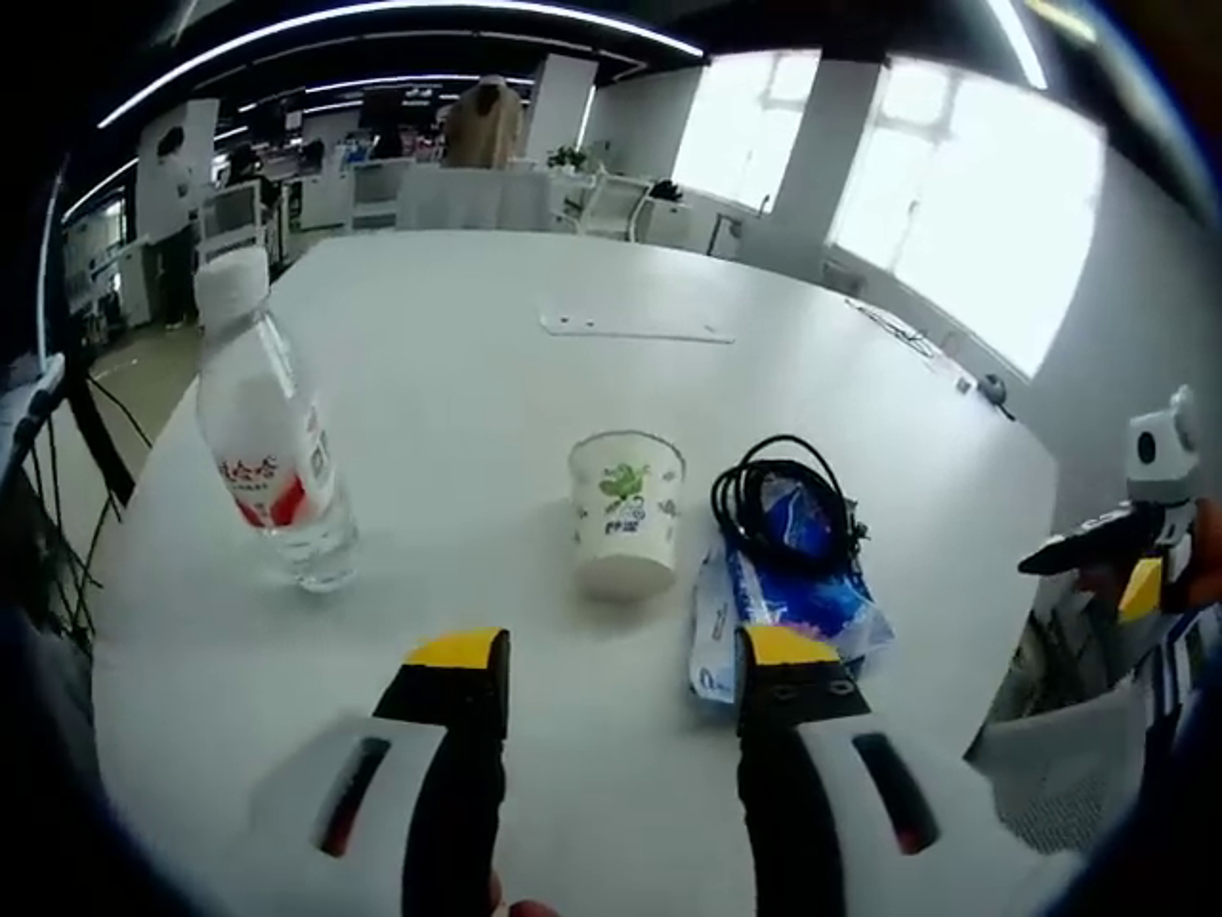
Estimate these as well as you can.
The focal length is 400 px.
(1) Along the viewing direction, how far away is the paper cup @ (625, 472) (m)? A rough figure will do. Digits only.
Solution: 0.22
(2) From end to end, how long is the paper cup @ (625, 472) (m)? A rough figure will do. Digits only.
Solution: 0.10
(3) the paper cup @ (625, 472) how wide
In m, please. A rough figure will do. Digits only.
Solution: 0.05
